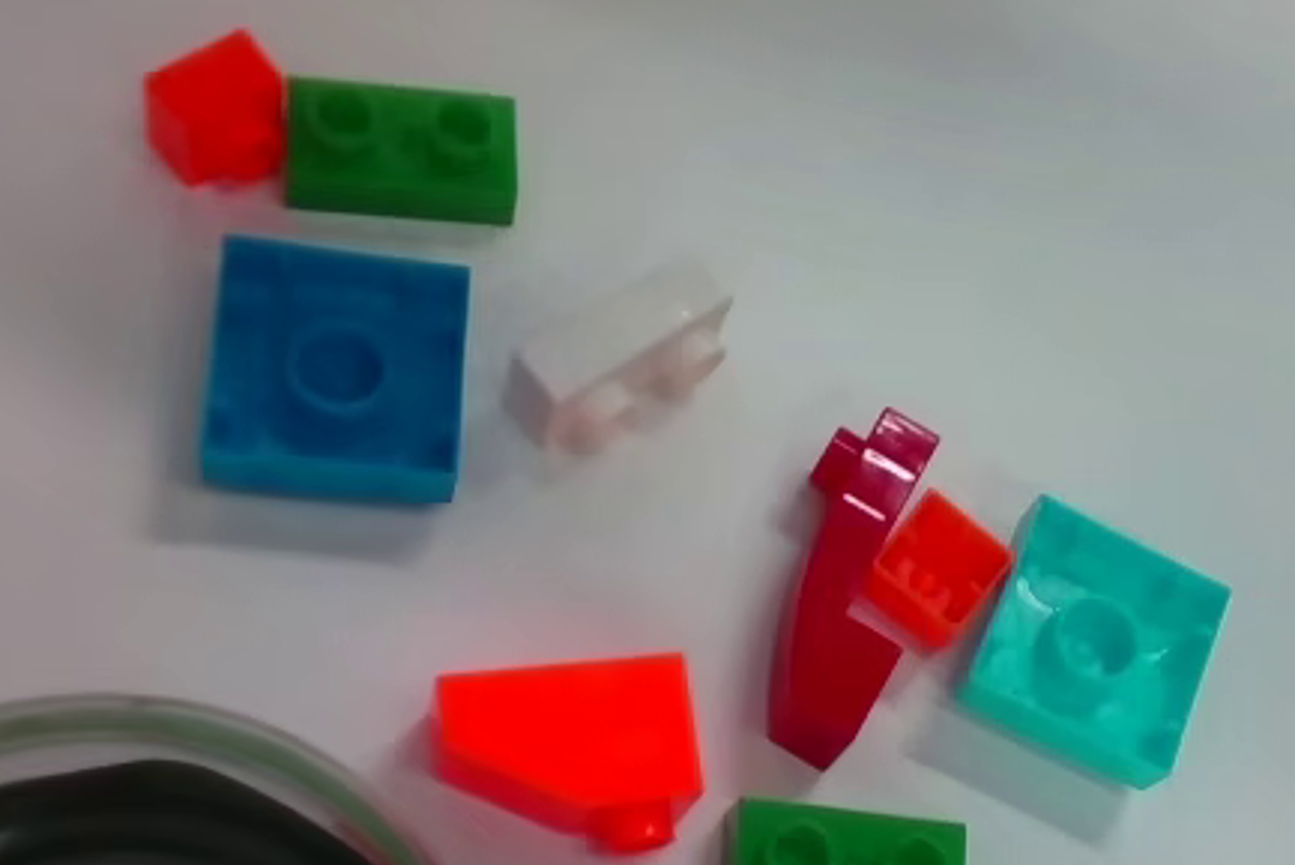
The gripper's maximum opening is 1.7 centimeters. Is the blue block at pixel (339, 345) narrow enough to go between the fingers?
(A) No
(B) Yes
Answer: A
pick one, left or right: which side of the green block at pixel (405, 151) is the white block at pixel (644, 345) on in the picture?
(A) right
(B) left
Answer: A
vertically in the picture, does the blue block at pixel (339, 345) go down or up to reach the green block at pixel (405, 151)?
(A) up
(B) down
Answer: A
